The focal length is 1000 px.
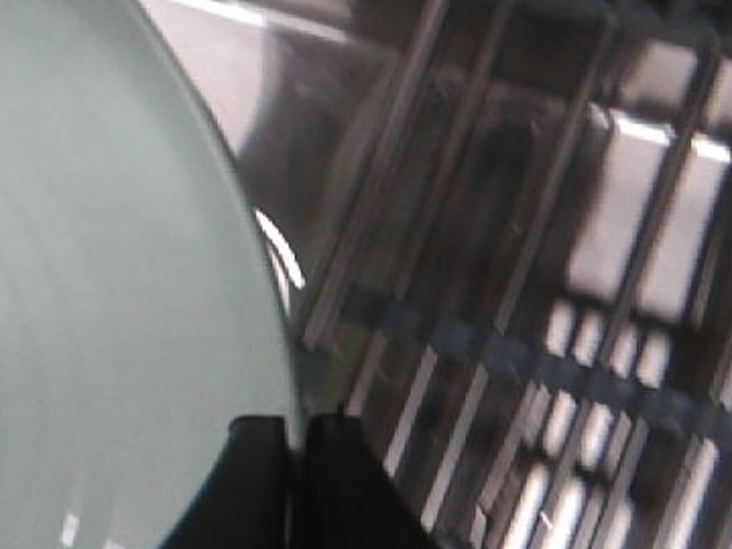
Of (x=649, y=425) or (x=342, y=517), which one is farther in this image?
(x=649, y=425)

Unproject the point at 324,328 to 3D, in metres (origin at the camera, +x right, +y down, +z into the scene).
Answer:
(-0.013, 0.017, 0.309)

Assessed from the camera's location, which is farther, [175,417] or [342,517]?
[175,417]

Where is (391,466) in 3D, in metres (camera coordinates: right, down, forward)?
(0.009, 0.065, 0.345)

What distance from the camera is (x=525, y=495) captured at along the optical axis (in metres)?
0.34

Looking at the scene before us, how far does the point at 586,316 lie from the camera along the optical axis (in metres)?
0.33

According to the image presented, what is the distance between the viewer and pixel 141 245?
5.93 inches

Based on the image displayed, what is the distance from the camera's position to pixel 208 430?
0.15m

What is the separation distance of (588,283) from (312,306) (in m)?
0.10

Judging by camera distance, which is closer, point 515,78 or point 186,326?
point 186,326

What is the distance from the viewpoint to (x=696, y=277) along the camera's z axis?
330 millimetres

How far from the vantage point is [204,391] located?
0.15 m

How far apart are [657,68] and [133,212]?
0.771 feet

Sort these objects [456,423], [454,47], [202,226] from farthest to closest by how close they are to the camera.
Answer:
[456,423] > [454,47] > [202,226]

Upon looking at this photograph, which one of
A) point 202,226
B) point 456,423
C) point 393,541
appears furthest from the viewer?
point 456,423

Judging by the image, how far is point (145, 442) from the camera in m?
0.15

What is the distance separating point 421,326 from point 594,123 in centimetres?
8.9

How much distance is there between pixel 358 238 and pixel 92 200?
161 mm

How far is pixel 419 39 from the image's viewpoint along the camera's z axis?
295 mm

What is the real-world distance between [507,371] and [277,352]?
206 mm

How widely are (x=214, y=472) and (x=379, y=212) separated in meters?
0.22

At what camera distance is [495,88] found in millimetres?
345

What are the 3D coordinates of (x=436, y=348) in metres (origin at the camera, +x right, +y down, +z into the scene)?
(0.024, 0.025, 0.342)
